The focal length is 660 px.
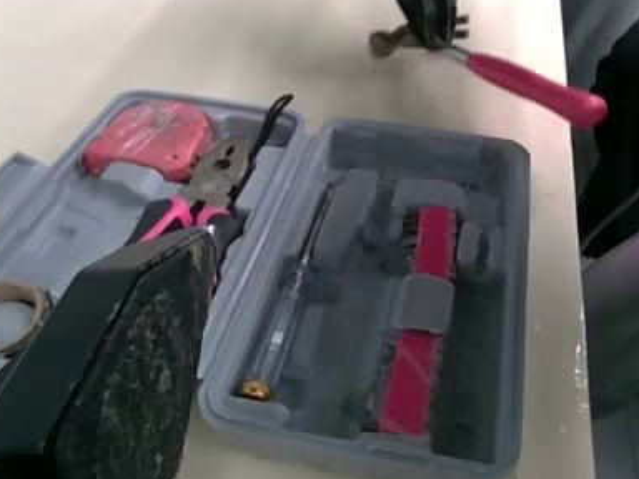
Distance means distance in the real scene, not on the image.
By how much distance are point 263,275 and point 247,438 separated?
73 millimetres

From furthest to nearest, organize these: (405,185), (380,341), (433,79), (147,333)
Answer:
(433,79) > (405,185) > (380,341) > (147,333)

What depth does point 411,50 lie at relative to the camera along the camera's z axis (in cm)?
45.2

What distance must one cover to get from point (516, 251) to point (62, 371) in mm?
255

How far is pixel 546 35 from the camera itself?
46.0 cm

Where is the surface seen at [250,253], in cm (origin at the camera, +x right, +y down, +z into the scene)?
(-3.1, 0.6, 30.5)

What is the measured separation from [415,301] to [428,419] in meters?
0.051

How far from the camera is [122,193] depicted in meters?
0.345

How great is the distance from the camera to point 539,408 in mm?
254

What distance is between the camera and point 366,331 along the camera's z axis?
28.1cm

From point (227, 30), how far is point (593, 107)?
28.0cm

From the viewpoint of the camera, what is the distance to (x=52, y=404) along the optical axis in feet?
0.202

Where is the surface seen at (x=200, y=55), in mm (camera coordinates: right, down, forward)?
(-84, -130, 463)

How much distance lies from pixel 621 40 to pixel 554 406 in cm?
75.5

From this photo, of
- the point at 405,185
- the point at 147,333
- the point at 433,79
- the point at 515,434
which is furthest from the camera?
the point at 433,79

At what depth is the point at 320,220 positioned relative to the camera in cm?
32.9

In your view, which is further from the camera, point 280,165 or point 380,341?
point 280,165

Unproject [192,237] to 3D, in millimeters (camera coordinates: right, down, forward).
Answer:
(-18, 0, 96)

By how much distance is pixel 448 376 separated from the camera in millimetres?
261

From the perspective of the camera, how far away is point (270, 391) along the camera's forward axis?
0.264 meters

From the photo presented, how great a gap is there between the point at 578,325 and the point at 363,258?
101mm

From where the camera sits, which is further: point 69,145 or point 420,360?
point 69,145

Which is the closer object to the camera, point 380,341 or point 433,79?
point 380,341
